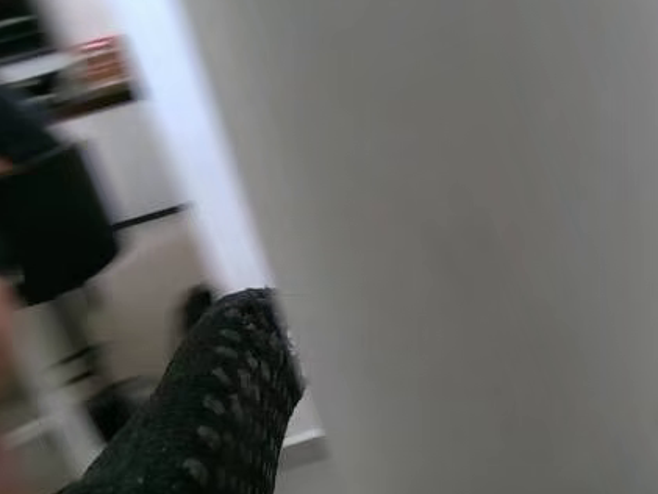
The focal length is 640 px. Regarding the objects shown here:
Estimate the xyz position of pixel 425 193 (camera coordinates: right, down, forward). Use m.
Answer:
(0.008, -0.004, 0.050)

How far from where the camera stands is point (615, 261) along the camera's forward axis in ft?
0.17

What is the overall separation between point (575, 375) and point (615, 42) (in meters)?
0.03

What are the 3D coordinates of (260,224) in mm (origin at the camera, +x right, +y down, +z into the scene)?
(-7, -2, 63)

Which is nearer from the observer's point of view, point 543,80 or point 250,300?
point 543,80

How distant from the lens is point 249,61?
5.3 cm

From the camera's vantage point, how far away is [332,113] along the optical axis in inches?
1.98

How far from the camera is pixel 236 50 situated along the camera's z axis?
53mm

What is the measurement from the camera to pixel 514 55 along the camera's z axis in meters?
0.05

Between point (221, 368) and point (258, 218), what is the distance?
20 mm

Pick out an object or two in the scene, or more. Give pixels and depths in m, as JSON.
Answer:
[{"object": "shaft", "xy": [496, 211], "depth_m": 0.050}]

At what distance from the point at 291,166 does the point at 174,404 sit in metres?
0.03

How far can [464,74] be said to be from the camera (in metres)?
0.05

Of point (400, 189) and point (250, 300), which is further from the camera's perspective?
point (250, 300)

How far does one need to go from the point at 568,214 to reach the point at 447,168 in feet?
0.04

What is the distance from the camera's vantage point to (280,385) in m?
0.08

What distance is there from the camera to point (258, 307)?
8.2 cm
